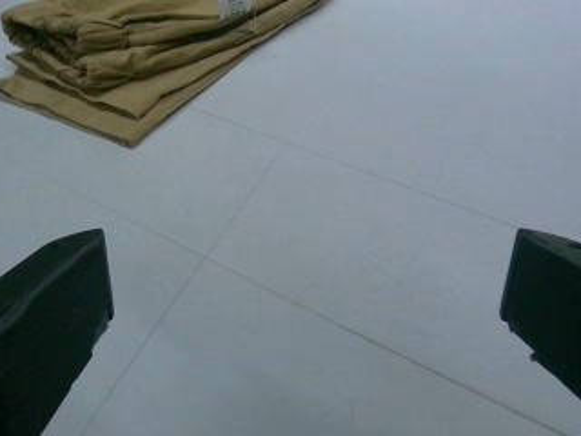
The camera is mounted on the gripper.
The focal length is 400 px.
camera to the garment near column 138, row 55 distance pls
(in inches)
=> 10.5 in or so.
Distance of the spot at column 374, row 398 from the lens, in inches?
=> Roughly 6.8 in.
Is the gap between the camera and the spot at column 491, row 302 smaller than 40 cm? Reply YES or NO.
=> YES
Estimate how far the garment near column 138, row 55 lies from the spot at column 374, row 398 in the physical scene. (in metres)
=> About 0.256 m.
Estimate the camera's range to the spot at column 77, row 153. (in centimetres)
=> Roughly 24.5 cm.
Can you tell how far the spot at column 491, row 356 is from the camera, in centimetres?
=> Around 18.3 cm.
